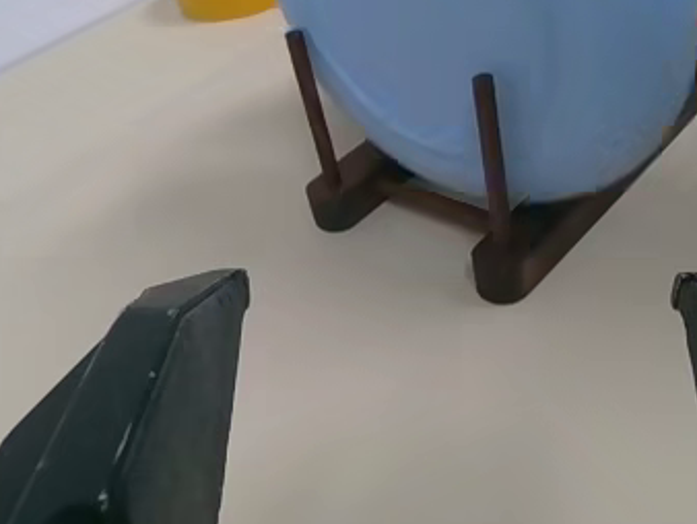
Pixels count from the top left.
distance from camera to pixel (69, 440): 6.6 cm
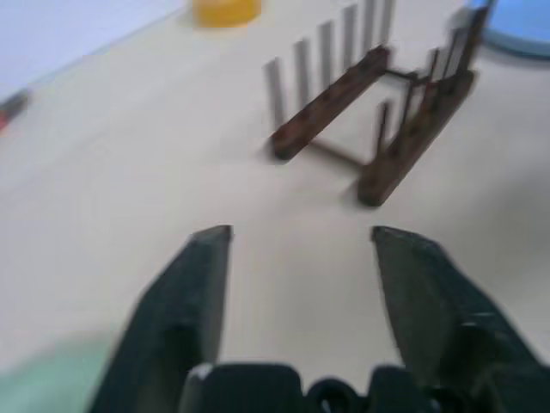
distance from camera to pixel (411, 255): 8.1 cm
